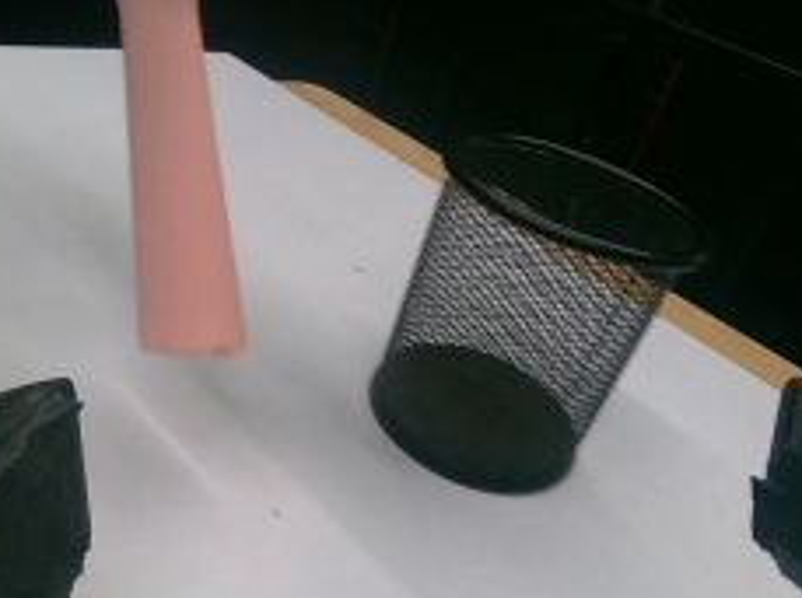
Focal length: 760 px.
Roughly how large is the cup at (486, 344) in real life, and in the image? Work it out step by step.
Physical size ≈ 12.7 cm
Endpoints: (413, 457), (604, 164)
Size in pixels = √((604 − 413)² + (457 − 164)²) = 350 px
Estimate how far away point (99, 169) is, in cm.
38.7
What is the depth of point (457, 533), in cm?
24.2
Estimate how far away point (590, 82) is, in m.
1.654
